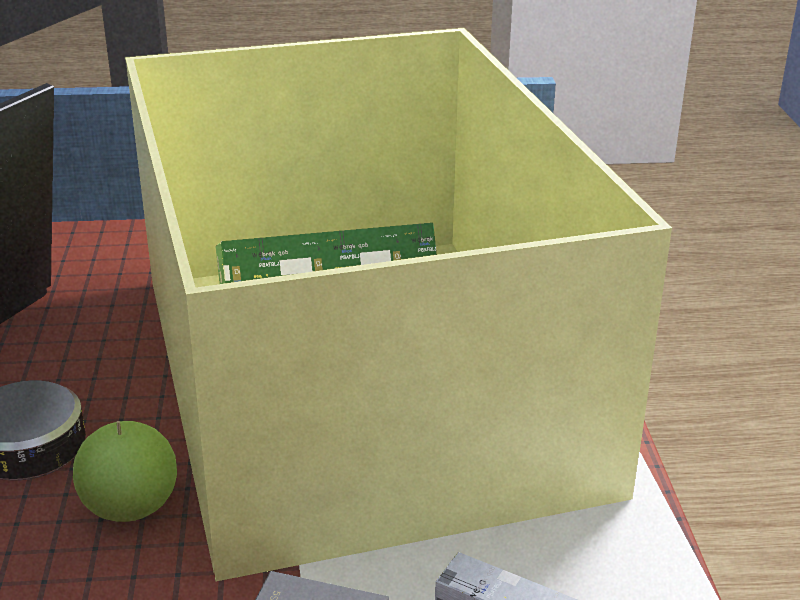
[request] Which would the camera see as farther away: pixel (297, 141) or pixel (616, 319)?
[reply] pixel (297, 141)
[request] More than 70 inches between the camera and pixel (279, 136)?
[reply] no
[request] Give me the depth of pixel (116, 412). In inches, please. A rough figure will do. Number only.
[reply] 36
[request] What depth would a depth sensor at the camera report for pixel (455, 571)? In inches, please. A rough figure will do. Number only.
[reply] 26
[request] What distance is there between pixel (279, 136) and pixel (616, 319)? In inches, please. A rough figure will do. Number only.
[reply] 17
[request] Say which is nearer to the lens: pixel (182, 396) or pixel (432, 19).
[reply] pixel (182, 396)
